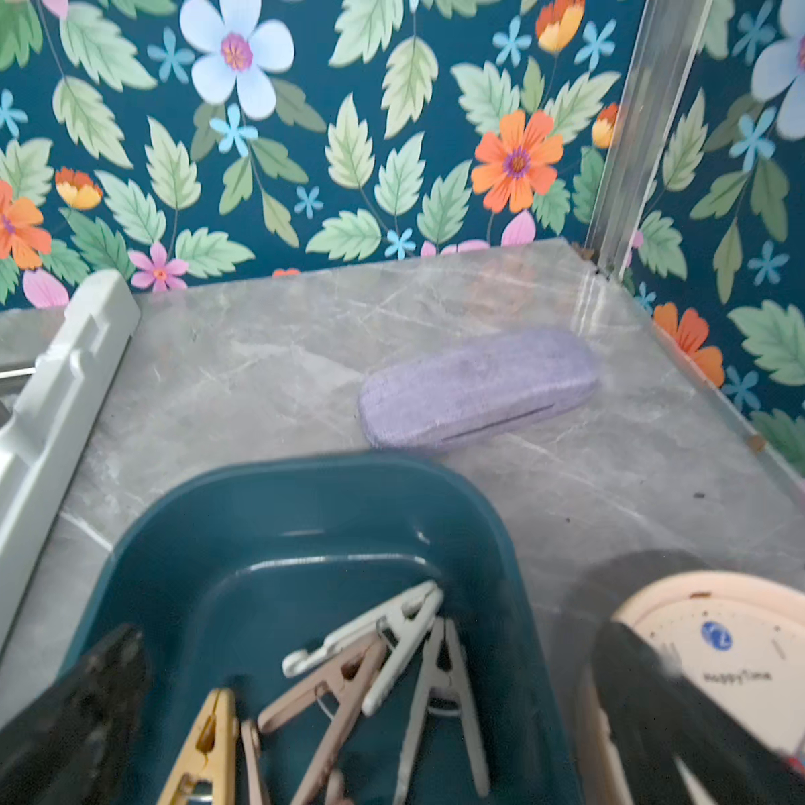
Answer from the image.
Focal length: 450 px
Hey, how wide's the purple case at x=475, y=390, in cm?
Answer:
Something like 6.3 cm.
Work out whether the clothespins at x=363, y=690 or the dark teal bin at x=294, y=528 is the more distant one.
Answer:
Farther: the dark teal bin
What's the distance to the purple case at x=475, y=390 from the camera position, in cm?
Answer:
Estimated at 27.3 cm.
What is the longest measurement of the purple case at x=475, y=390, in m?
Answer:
It comes to about 0.154 m.
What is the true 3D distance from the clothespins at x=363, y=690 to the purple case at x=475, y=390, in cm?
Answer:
Around 16.1 cm.
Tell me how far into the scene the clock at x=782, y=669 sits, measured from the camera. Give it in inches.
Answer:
I'd say 6.4 in.
